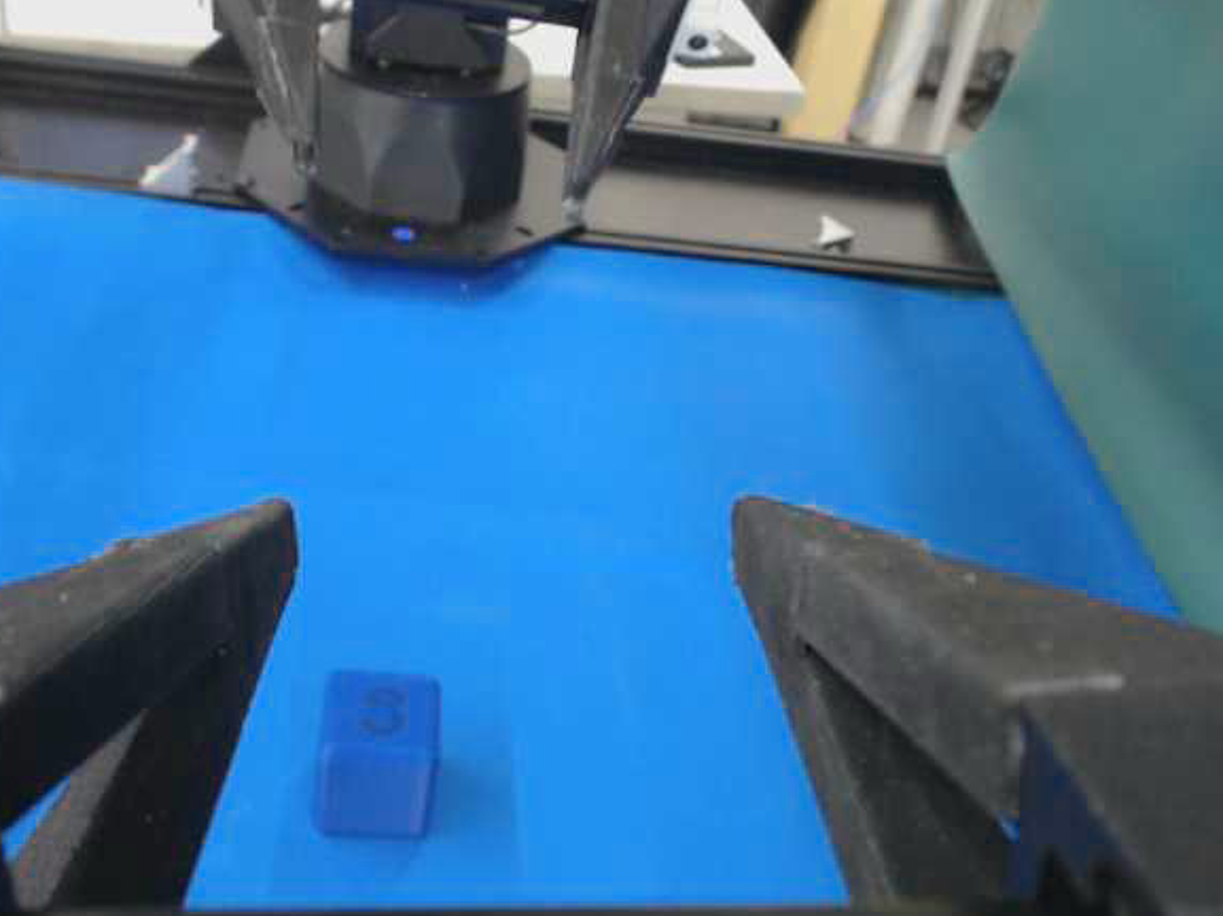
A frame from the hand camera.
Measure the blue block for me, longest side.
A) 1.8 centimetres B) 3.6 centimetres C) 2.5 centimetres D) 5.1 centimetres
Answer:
D
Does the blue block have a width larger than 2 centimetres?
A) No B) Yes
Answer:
B
